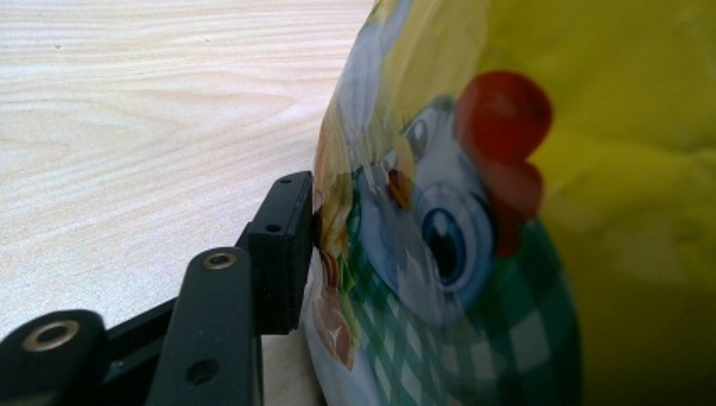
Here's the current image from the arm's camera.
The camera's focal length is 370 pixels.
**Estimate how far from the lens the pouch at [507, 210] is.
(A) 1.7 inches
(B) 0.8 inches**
A

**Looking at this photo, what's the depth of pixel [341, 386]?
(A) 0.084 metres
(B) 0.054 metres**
A

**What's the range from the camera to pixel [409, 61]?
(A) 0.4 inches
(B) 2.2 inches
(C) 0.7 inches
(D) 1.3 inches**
B

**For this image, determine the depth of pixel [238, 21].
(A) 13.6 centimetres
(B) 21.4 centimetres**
B

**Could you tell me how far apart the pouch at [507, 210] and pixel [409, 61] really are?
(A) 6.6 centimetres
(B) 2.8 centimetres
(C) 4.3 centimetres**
B

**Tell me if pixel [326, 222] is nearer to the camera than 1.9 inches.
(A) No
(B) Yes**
A

